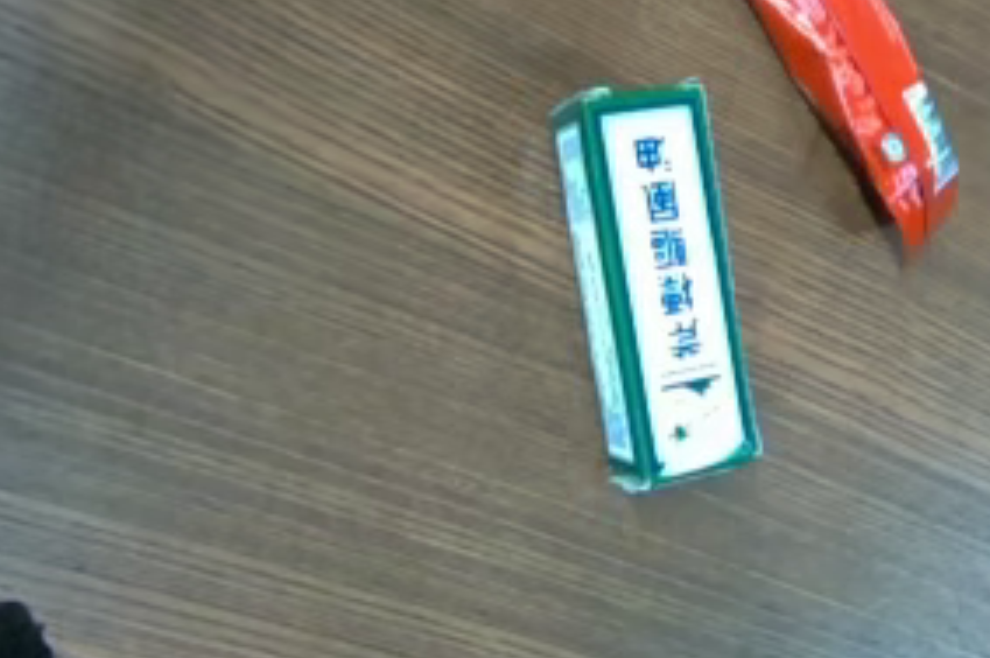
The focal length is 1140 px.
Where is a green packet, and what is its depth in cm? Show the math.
Pixel: (634, 148)
Endpoints: (625, 94), (691, 477)
Apparent size = sqrt((691 - 625)**2 + (477 - 94)**2) = 389 px
Actual size ~ 9.3 cm
Depth = focal length * actual size / apparent size = 1140 * 9.3 / 389 = 27.3 cm
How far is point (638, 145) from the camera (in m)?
0.271
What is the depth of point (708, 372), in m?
0.274
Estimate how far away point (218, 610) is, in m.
0.264
